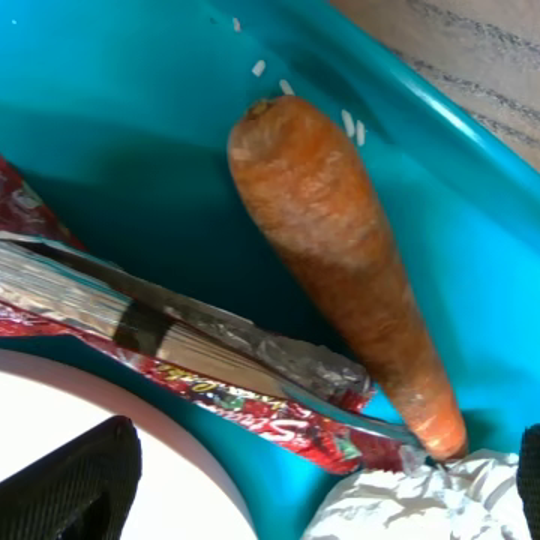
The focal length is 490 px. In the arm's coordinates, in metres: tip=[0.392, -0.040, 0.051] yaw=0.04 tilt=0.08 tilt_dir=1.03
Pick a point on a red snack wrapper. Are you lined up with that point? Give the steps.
Red snack wrapper: at (264, 380)
Spot straight below the gripper: (322, 370)
Error right in the image ≈ -0.013 m
Error up in the image ≈ 0.008 m, after correcting for the viewing angle (in raw pixels, the point is below the landing spot)
Image right, in the arm's axes = (cos(yaw), sin(yaw)) = (cos(0.04), sin(0.04)) = (0.999, 0.040)
Image up, in the arm's axes = (-sin(yaw), cos(yaw)) = (-0.040, 0.999)
Move = error right × image right + error up × image up = -0.013 × (0.999, 0.040) + 0.008 × (-0.040, 0.999) = (-0.013, 0.007) m
New position = tip + move = (0.392, -0.040) + (-0.013, 0.007) = (0.379, -0.033) m
Length of the move = √((-0.013)² + 0.007²) = 0.015 m
Lined up (within 0.02 m)? 0.015 < 0.02, so yes
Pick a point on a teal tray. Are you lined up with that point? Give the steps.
Teal tray: at (105, 87)
Spot straight below the gripper: (322, 370)
Error right in the image ≈ -0.052 m
Error up in the image ≈ 0.064 m
Image right, in the arm's axes = (cos(yaw), sin(yaw)) = (cos(0.04), sin(0.04)) = (0.999, 0.040)
Image up, in the arm's axes = (-sin(yaw), cos(yaw)) = (-0.040, 0.999)
Move = error right × image right + error up × image up = -0.052 × (0.999, 0.040) + 0.064 × (-0.040, 0.999) = (-0.055, 0.062) m
New position = tip + move = (0.392, -0.040) + (-0.055, 0.062) = (0.337, 0.022) m
Length of the move = √((-0.055)² + 0.062²) = 0.083 m
Lined up (within 0.02 m)? 0.083 ≥ 0.02, so no
